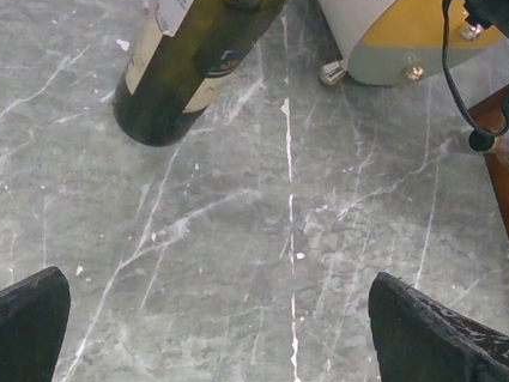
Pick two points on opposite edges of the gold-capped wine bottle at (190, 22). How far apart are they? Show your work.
True size ≈ 6.8 cm
Opposite edges: (155, 7), (250, 50)
Size in pixels = √((250 − 155)² + (50 − 7)²) = 104 px
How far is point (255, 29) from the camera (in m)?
0.329
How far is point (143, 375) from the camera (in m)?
0.391
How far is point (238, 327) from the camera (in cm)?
44.0
